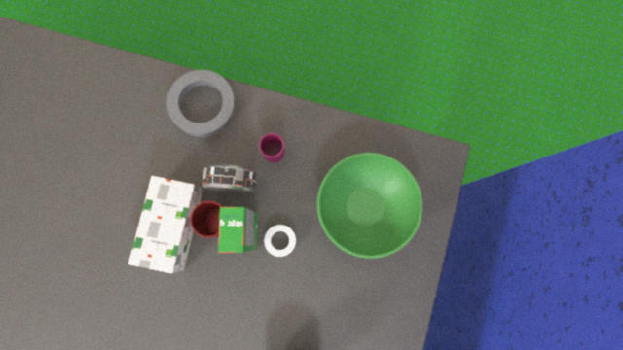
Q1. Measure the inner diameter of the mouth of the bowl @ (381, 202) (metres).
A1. 0.160 m

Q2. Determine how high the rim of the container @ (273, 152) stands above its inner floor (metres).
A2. 0.057 m

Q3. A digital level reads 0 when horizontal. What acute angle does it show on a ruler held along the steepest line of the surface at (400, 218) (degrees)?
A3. 42 deg

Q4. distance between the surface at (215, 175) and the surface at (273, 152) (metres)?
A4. 0.126 m

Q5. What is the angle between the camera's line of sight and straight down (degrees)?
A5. 8 deg

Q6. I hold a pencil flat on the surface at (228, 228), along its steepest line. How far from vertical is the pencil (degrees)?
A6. 90 deg

